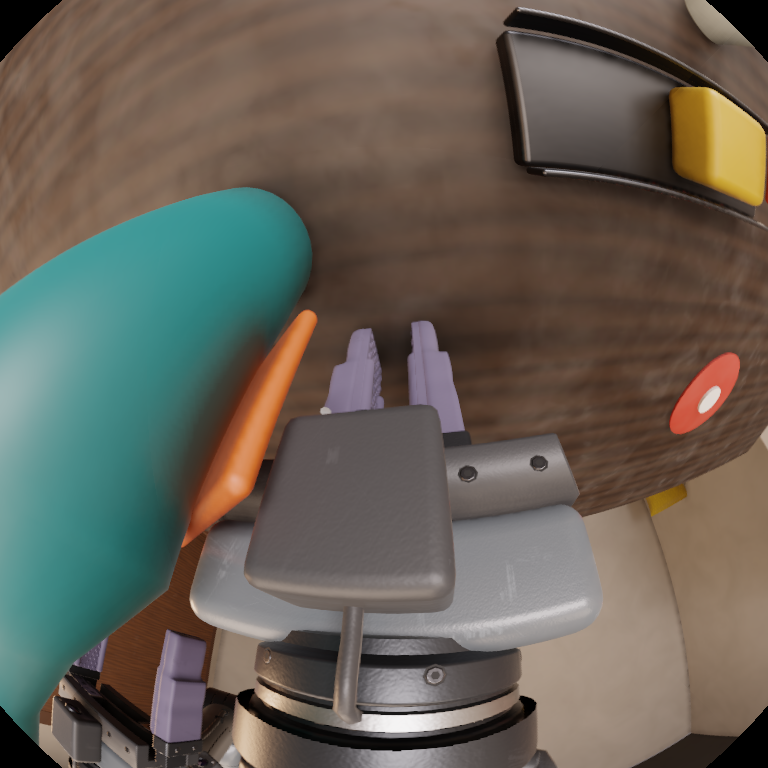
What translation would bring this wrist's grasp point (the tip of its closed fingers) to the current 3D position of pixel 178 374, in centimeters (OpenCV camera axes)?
(-4.1, 1.7, -11.4)

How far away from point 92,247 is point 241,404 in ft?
0.163

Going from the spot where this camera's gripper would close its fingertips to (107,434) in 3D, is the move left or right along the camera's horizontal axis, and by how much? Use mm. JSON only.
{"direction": "left", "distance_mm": 42}

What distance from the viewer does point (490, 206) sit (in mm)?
107

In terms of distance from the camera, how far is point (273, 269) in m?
0.081

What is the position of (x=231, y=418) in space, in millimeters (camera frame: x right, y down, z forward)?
(-37, 8, 66)

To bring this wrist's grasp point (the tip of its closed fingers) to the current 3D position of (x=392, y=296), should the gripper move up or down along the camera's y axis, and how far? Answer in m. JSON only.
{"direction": "up", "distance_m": 0.022}

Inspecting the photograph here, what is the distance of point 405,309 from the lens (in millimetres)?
143

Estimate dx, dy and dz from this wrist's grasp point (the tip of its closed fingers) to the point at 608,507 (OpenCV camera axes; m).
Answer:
(0.302, 0.189, 0.153)

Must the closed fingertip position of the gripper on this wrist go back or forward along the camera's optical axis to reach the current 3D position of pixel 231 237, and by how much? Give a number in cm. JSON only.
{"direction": "back", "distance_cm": 9.2}

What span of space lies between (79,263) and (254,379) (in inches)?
2.00

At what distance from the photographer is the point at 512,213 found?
108 mm

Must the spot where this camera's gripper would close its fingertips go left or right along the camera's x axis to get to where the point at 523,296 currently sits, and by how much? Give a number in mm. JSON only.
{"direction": "right", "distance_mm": 63}

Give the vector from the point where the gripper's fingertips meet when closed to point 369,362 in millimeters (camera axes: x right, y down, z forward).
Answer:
(-12, 10, -30)

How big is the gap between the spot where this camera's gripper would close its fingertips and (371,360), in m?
0.032

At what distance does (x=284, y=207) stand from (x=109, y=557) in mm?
120

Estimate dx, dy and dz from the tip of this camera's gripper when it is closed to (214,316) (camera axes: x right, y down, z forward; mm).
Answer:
(-41, 5, -103)

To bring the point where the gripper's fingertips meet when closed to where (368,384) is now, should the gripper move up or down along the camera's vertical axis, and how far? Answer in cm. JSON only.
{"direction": "down", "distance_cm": 1.9}

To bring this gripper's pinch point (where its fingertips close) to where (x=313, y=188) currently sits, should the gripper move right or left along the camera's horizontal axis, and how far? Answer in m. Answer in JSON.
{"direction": "left", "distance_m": 0.035}

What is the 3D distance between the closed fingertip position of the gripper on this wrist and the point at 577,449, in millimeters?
185
